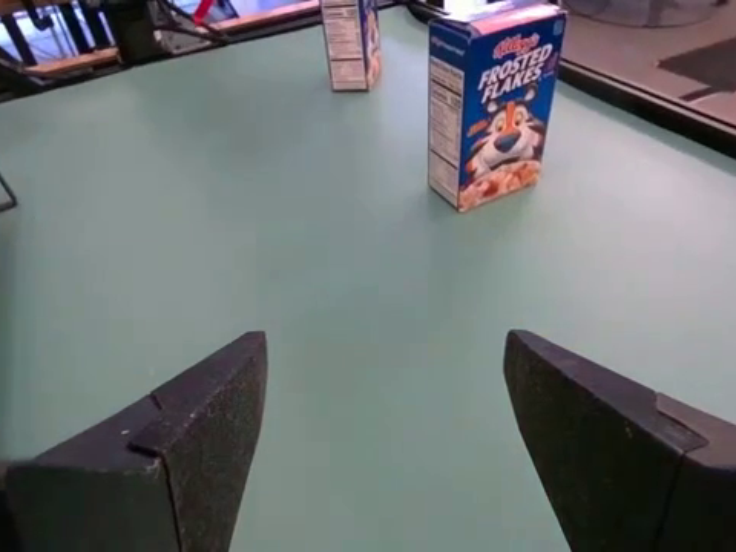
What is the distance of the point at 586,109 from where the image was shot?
0.470 meters

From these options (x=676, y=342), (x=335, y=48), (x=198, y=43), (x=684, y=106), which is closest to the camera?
(x=676, y=342)

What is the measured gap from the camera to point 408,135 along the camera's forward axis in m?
0.462

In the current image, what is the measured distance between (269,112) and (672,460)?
1.689ft

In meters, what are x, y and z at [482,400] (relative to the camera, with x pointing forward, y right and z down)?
(0.257, 0.057, 0.063)

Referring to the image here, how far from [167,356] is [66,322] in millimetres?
84

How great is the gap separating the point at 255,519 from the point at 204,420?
0.178 meters

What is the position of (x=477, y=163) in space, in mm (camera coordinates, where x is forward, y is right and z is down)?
(353, 75, -78)

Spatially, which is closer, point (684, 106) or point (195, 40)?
point (684, 106)

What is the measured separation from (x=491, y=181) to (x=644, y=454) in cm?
31.4

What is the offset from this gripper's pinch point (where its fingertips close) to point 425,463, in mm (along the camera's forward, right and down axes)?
(125, 19, 69)

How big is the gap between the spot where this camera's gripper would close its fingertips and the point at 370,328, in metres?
0.188

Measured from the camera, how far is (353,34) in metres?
0.502

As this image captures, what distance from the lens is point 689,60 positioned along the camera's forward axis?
93.03 inches

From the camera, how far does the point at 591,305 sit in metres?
0.297

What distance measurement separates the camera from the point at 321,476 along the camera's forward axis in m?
0.234

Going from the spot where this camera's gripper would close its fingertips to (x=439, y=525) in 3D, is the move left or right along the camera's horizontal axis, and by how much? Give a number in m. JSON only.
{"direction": "right", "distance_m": 0.023}

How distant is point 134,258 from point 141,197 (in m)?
0.084

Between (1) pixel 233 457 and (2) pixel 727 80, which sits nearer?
(1) pixel 233 457

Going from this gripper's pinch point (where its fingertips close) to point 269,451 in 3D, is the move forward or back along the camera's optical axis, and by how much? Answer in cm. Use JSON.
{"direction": "forward", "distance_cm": 13.5}

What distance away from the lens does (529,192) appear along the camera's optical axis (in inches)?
15.09

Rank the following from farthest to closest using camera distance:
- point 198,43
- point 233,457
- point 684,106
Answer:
point 198,43
point 684,106
point 233,457

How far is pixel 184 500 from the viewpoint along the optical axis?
0.063 metres

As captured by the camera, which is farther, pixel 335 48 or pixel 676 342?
pixel 335 48

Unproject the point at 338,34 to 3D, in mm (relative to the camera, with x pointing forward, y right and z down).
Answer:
(505, -30, -242)

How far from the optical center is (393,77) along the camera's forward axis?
56.2 centimetres

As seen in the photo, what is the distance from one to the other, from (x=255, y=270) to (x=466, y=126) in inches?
6.66
